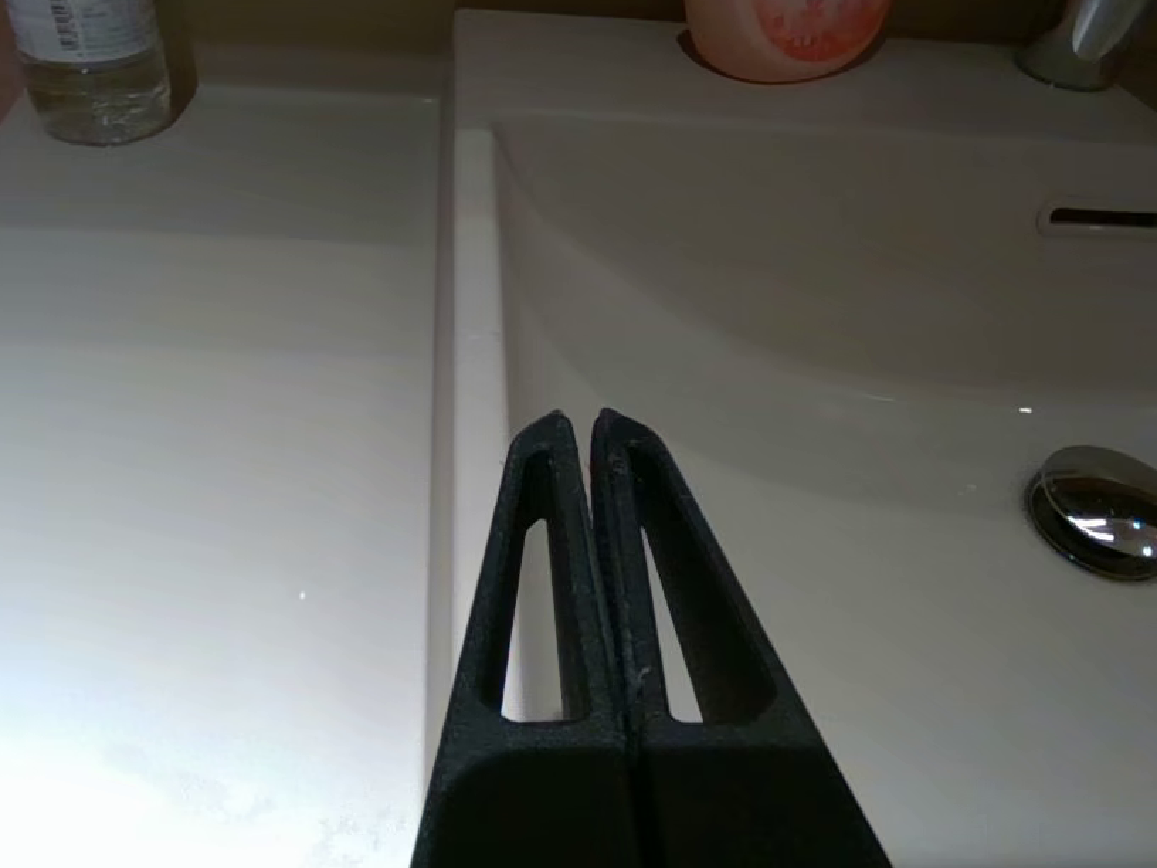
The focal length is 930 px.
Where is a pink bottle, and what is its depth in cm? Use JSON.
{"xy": [786, 16], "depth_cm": 40.1}
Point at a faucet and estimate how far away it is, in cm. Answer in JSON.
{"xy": [1069, 58], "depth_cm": 44.1}
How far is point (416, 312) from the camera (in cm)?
38.7
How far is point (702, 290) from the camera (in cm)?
43.9
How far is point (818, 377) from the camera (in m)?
0.459
